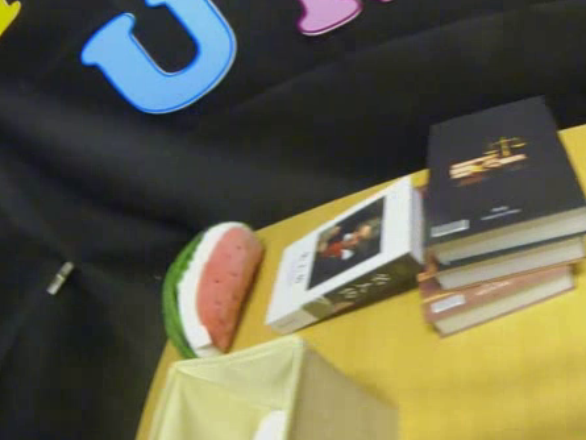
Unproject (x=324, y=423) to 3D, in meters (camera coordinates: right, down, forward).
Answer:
(0.014, 0.178, 0.304)

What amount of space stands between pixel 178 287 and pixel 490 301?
0.511 m

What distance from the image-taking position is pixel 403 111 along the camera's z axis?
757 mm

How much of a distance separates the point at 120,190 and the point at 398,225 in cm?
75.4

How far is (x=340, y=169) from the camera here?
87.1 cm

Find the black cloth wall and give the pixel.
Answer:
(15, 221)

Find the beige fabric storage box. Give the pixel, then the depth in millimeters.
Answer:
(335, 416), 317 millimeters

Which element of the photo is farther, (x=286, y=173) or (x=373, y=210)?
(x=286, y=173)

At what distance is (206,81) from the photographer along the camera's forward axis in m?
0.803

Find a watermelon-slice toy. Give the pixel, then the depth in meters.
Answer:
(213, 287), 0.713 meters

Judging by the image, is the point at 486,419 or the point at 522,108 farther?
the point at 522,108

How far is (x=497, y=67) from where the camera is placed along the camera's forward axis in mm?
653

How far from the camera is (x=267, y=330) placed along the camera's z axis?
2.216ft

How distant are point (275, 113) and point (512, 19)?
463mm

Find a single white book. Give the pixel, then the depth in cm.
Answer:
[345,257], 55.2 cm

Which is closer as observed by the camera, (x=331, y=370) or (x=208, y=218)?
(x=331, y=370)

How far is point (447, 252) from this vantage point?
1.273ft

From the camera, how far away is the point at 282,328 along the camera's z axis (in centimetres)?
61.3

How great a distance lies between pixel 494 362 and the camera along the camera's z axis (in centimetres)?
37.2

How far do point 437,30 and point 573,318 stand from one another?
0.568 meters

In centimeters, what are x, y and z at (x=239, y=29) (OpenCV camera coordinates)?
(-13.5, -39.1, 72.1)
